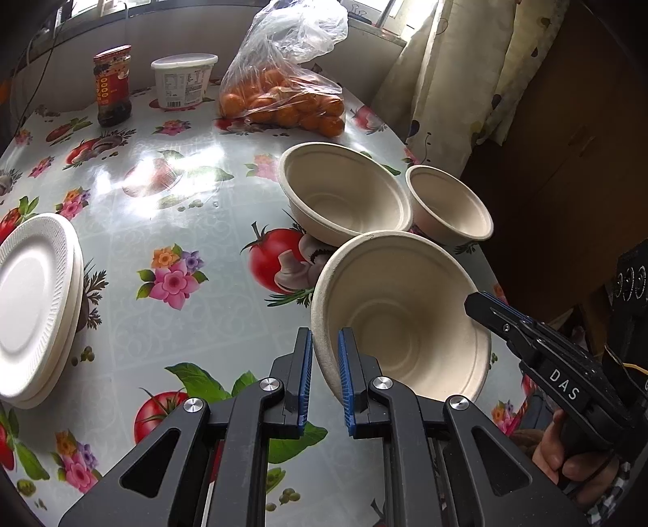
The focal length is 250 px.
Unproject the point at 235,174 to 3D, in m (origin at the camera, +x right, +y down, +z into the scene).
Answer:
(-0.095, -0.106, 0.245)

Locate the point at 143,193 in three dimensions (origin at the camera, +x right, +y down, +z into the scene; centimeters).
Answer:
(-18.1, -8.0, 19.6)

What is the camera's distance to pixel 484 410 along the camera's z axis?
0.183m

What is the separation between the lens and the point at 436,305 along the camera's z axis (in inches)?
6.93

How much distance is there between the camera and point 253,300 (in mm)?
181

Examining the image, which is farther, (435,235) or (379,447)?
(435,235)

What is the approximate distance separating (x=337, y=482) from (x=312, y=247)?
0.636 ft

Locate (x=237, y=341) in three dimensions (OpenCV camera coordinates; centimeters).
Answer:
(-5.9, 4.8, 16.1)

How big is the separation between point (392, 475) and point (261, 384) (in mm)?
53

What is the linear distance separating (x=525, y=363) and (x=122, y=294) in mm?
269

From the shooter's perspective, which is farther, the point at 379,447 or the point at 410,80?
the point at 410,80

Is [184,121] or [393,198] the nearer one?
[393,198]

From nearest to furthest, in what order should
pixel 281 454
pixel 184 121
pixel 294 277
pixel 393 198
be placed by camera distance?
pixel 281 454
pixel 294 277
pixel 393 198
pixel 184 121

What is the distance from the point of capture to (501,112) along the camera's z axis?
56.6cm

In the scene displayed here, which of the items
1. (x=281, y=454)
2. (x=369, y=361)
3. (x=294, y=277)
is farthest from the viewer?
(x=294, y=277)

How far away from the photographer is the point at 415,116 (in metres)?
0.422

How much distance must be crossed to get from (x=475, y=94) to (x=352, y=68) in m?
0.334

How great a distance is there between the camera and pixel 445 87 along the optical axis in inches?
14.01

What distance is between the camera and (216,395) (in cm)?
13.7

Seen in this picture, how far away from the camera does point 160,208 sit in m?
0.194

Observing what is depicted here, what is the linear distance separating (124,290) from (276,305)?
0.411ft

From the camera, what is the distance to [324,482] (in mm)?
123

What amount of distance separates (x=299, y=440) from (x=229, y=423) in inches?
4.03
